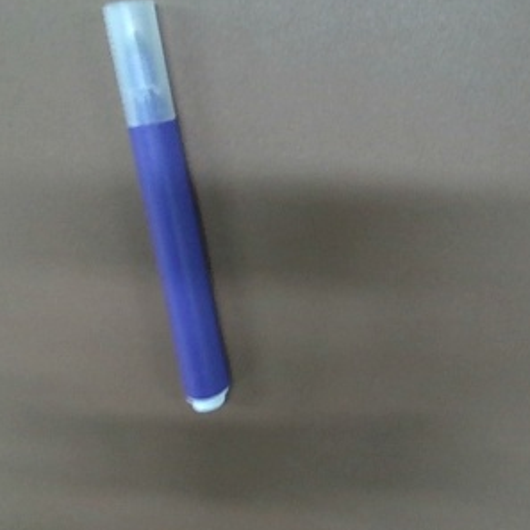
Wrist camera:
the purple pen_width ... 0.017 m
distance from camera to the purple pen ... 0.220 m
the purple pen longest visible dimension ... 0.133 m
